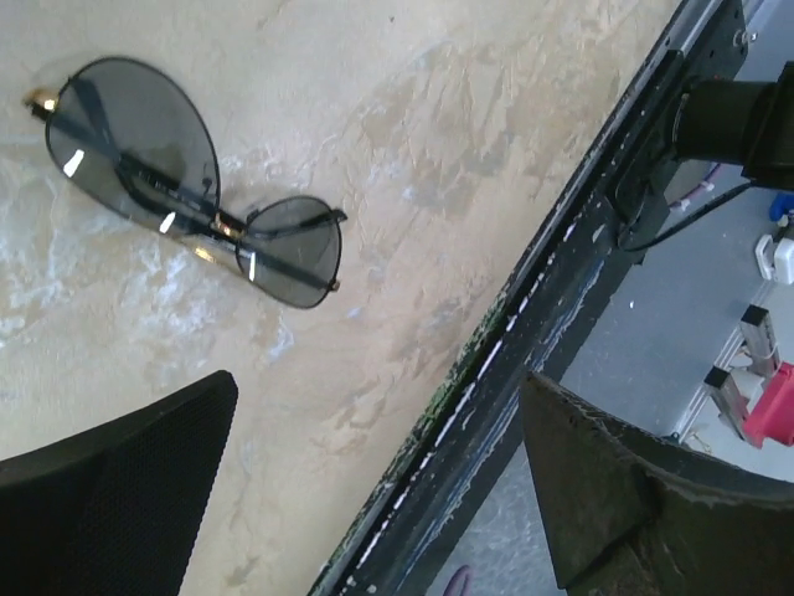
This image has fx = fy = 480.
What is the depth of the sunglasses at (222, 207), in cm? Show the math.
True size ≈ 14.7 cm
Endpoints: (63, 86), (332, 292)
Size in the image = sqrt((332 - 63)^2 + (292 - 86)^2) = 339 px
Depth = focal length * true size / size in the image = 480 * 14.7 / 339 = 20.8 cm
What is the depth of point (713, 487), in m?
0.065
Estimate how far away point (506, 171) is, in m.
0.322
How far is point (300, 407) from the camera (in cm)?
28.8
